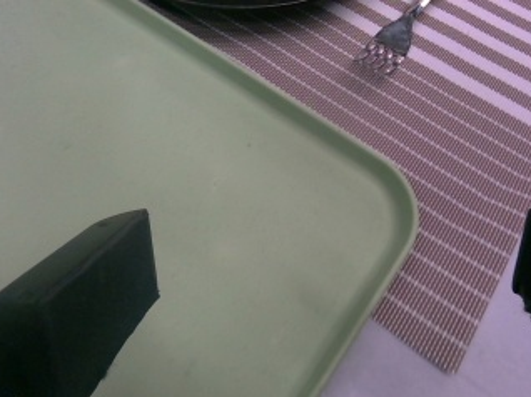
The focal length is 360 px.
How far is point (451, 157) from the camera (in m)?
0.199
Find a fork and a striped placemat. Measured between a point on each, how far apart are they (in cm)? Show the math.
Fork: at (383, 54), depth ≈ 22.7 cm
Striped placemat: at (466, 115), depth ≈ 21.3 cm
Difference in the image plane ≈ 6.2 cm
Depth difference = 22.7 − 21.3 = 1.4 cm
Straight-line distance = √(difference in the image plane² + depth difference²) = √(6.2² + 1.4²) = 6.4 cm
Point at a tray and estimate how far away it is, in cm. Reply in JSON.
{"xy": [109, 120], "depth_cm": 18.9}
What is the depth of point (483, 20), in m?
0.250
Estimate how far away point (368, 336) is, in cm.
15.7
